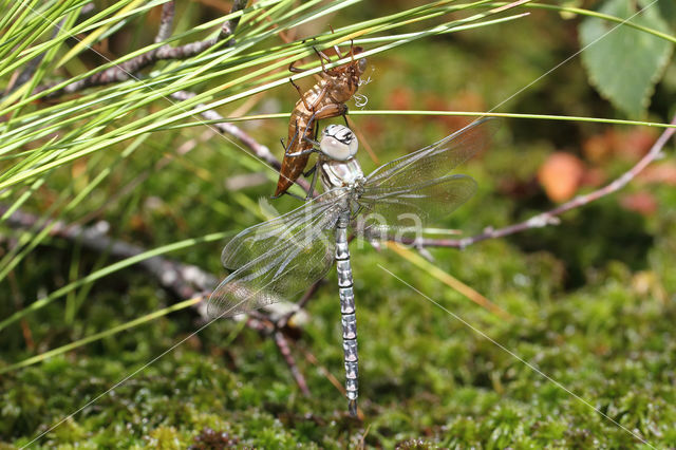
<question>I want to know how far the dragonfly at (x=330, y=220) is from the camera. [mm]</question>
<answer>194</answer>
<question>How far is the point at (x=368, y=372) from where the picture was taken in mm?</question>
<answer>239</answer>
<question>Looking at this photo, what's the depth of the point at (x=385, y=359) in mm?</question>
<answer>246</answer>
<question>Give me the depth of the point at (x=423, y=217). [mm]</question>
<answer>208</answer>
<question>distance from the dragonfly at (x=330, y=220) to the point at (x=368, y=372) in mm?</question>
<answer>63</answer>
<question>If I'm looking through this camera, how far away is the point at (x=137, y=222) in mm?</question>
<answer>283</answer>
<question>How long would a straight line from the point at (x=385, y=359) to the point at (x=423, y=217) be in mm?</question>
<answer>56</answer>
